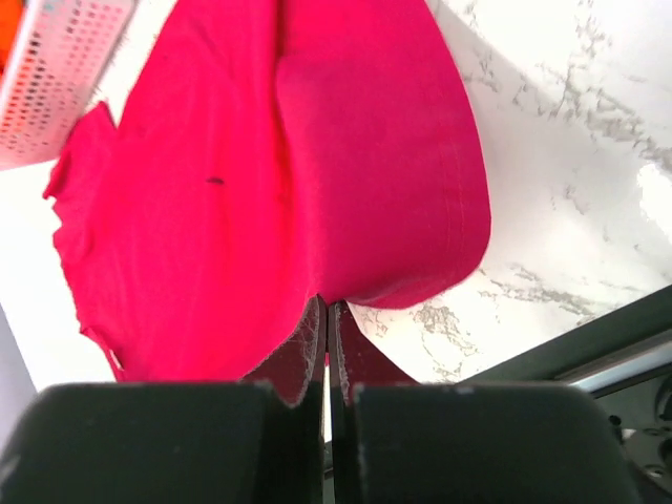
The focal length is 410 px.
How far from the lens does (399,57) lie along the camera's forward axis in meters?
0.28

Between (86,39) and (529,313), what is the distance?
19.47 inches

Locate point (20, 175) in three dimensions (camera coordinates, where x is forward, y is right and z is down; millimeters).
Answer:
(656, -507, -125)

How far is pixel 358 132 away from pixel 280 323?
185 mm

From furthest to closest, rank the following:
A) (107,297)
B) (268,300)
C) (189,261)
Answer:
(107,297) → (189,261) → (268,300)

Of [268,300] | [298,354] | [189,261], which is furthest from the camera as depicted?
[189,261]

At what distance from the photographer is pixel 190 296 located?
1.425 feet

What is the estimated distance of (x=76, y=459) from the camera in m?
0.03

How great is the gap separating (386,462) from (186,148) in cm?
43.1

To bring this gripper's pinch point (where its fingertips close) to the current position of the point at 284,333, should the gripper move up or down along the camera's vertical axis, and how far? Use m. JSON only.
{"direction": "down", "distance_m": 0.052}

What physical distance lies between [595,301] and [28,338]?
33.93 inches

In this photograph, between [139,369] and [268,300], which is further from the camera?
[139,369]

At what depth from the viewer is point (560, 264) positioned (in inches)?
9.88

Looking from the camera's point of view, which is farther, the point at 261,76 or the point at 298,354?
the point at 261,76

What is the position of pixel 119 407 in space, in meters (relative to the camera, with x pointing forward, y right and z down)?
(0.033, -0.018, 0.013)

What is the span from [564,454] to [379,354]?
0.214 feet

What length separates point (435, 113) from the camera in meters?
0.27

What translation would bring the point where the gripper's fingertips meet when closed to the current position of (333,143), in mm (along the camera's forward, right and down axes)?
(133, 1, -96)

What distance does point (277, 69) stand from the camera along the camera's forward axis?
0.32 meters

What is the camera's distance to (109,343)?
0.54 m

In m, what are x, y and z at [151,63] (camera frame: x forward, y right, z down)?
(0.416, -0.187, -0.194)

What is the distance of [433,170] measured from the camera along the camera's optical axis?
10.77 inches

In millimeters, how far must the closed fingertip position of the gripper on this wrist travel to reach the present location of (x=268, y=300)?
239

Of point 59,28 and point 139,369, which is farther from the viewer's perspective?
point 139,369

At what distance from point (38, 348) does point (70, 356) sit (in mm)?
120

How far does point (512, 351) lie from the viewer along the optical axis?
0.27 metres

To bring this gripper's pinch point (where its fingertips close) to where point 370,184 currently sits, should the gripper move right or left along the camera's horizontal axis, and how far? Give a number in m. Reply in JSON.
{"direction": "right", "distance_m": 0.026}
